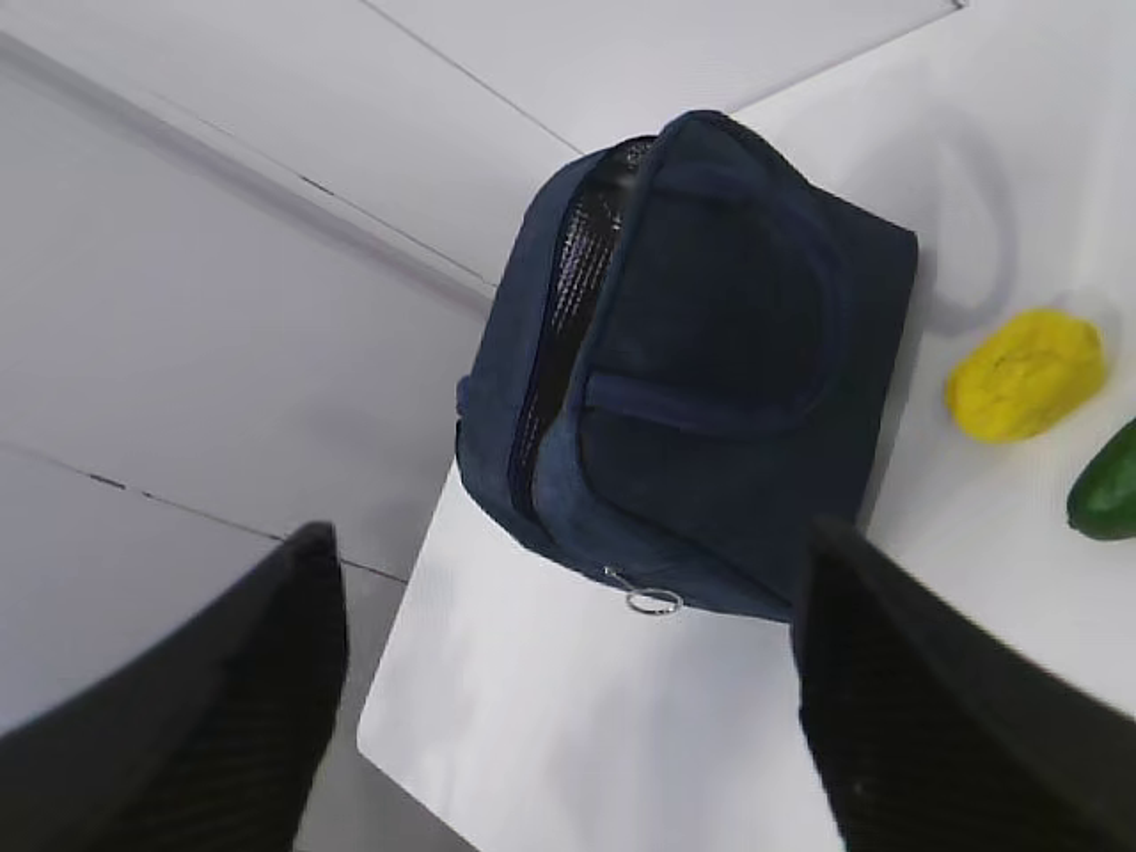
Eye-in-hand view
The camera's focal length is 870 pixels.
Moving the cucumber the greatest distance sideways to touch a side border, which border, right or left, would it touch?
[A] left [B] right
A
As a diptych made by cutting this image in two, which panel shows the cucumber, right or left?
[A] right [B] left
A
